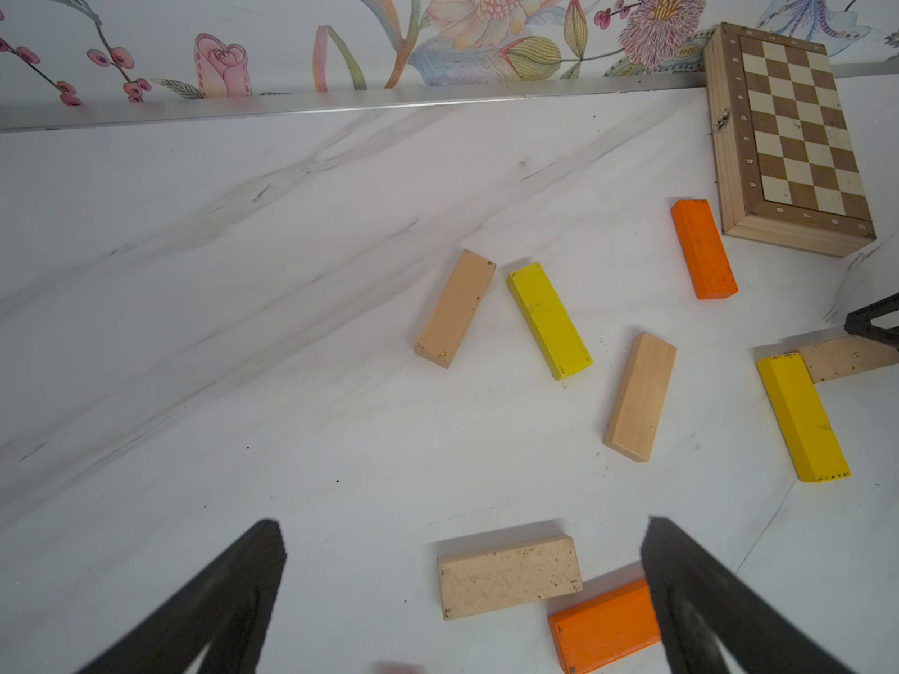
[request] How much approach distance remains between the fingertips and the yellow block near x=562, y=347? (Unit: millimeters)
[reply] 188
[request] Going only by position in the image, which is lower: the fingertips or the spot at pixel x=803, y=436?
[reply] The fingertips.
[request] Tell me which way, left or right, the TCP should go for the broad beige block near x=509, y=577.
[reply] right
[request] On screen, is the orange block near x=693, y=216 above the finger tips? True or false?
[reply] True.
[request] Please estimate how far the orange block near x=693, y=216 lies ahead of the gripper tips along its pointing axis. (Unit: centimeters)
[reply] 28.4
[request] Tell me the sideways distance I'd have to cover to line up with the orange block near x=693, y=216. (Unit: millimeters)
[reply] 205 right
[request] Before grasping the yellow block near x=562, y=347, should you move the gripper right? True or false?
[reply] True.
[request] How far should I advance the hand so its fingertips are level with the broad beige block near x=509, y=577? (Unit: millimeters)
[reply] 82
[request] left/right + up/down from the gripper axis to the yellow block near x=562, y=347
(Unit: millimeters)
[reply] 73 right, 54 down
